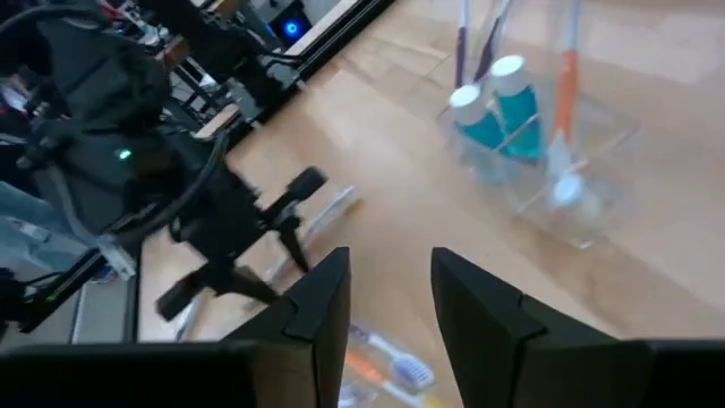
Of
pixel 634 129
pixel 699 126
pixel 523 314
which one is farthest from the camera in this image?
pixel 634 129

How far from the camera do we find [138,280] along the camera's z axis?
0.586 metres

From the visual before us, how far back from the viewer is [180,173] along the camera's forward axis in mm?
282

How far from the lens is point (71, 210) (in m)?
0.242

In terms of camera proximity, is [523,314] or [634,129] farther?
[634,129]

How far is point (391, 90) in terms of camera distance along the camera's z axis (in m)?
0.502

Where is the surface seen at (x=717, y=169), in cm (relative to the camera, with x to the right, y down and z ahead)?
(23.7, -2.1, 24.3)

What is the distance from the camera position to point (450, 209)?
1.115 feet

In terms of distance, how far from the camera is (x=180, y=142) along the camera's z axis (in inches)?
11.27

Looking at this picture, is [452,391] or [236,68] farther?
[236,68]

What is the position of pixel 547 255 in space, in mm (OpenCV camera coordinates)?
(138, 40, 270)

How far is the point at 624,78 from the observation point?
318 mm

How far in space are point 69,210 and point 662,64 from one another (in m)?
0.467

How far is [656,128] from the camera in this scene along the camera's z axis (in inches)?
10.98

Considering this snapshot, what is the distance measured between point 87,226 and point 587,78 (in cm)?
42.5

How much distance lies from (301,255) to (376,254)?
0.073 meters

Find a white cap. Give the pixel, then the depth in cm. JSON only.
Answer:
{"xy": [509, 67], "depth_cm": 26.3}

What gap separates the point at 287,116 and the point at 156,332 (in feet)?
1.237
